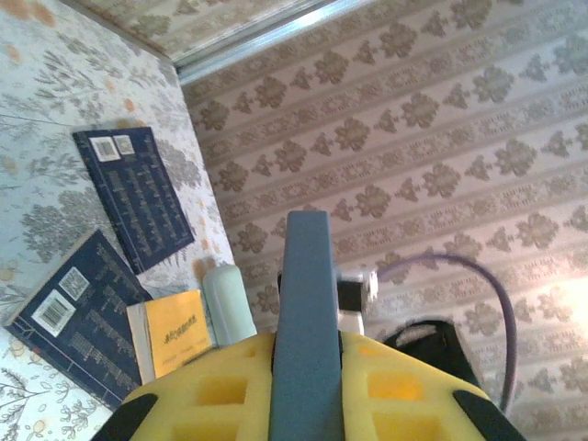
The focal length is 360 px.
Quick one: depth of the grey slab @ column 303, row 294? 8.9 cm
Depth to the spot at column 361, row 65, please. 70.3 cm
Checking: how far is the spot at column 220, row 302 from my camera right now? 56.6 cm
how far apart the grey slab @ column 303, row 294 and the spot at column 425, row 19 74.3 cm
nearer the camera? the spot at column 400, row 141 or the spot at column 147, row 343 the spot at column 147, row 343
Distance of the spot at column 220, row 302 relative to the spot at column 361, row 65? 52.0 cm
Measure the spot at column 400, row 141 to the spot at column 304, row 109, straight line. 20.4 cm
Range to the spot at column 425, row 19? 66.8 cm
